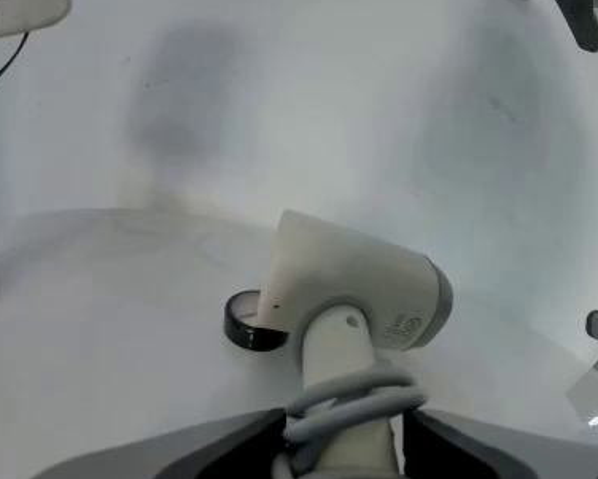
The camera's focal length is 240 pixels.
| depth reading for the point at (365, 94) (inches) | 12.8 |
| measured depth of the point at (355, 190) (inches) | 14.1 |
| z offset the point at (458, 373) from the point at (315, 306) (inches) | 2.5 |
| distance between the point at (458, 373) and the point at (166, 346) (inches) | 10.0 |
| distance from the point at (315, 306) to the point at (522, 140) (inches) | 17.9 |
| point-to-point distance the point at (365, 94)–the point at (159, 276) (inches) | 13.4 |
